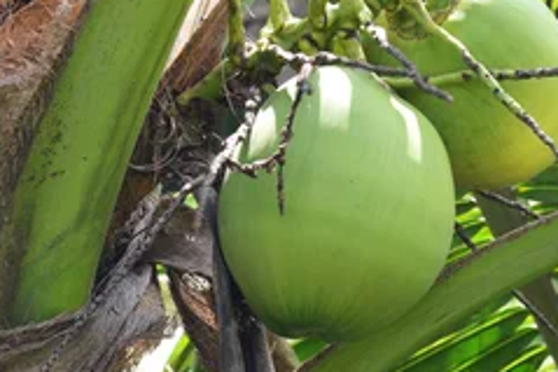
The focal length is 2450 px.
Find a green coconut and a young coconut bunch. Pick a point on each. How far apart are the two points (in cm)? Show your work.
Green coconut: at (339, 209), depth: about 177.8 cm
Young coconut bunch: at (391, 104), depth: about 183.4 cm
Gap across the image: about 8.2 cm
Depth gap = 183.4 - 177.8 = 5.6 cm
Straight-line distance = sqrt(gap across the image^2 + depth gap^2) = sqrt(8.2^2 + 5.6^2) = 9.9 cm
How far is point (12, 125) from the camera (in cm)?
196.6
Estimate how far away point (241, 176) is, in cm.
185.2
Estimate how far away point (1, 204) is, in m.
1.97
